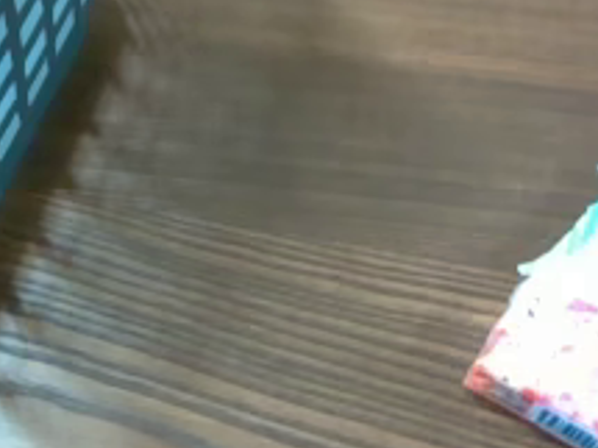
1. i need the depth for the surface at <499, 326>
Approx. 0.421 m.
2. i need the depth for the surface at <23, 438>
Approx. 0.401 m.
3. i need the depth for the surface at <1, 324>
Approx. 0.431 m.
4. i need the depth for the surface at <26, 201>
Approx. 0.470 m.
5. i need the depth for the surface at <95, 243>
Approx. 0.457 m.
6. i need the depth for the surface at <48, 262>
Approx. 0.450 m.
